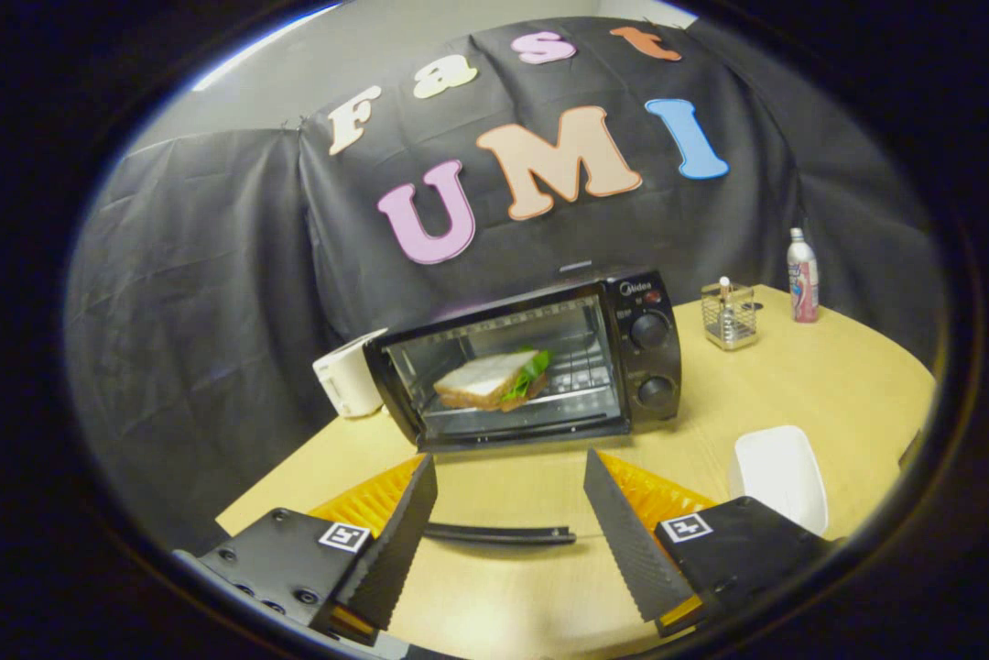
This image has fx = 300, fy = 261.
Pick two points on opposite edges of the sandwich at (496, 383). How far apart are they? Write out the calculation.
Actual size ≈ 13.8 cm
Edge pixels: (437, 393), (547, 375)
Apparent size = sqrt((547 - 437)^2 + (393 - 375)^2) = 111 px
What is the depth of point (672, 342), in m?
0.263
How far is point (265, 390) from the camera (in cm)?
63.9
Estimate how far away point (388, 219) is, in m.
0.813
